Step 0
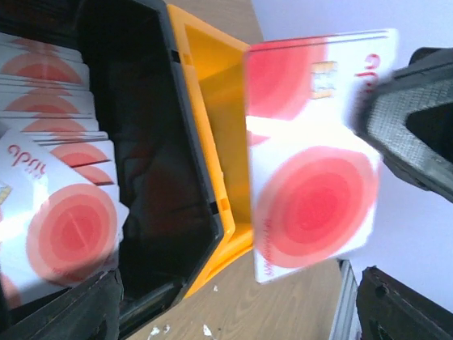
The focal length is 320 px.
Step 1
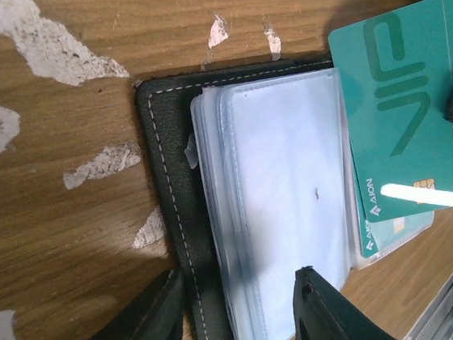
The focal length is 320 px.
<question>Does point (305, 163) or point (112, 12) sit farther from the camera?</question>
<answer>point (305, 163)</answer>
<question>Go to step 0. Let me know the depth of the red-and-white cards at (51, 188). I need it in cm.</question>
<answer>16.2</answer>
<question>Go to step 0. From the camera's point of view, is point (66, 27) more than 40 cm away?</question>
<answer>no</answer>
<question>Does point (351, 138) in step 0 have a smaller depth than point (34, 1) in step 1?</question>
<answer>no</answer>
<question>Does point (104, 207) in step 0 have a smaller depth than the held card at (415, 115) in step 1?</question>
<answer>no</answer>
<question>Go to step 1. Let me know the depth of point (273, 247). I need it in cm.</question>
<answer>10.5</answer>
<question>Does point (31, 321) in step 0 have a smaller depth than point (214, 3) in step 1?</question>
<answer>yes</answer>
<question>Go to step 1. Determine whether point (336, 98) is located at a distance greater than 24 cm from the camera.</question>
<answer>no</answer>
